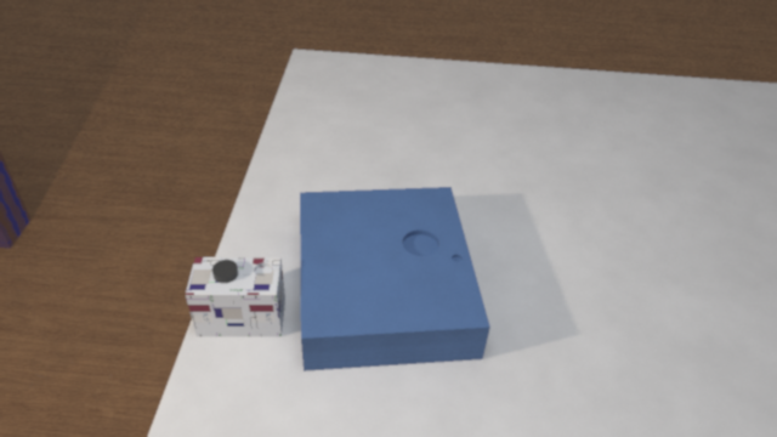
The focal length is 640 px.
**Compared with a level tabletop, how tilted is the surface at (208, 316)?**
About 90°

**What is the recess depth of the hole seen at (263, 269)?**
About 0.4 centimetres

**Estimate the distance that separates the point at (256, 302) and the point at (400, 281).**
About 13.0 centimetres

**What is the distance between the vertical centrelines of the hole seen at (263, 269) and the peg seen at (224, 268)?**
About 3.3 centimetres

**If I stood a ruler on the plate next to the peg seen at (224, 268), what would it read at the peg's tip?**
About 0.8 centimetres

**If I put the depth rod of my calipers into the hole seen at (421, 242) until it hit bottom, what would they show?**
About 0.6 centimetres

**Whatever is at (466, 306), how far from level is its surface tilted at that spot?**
About 0°

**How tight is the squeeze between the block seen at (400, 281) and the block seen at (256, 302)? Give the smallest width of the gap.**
About 1.7 centimetres

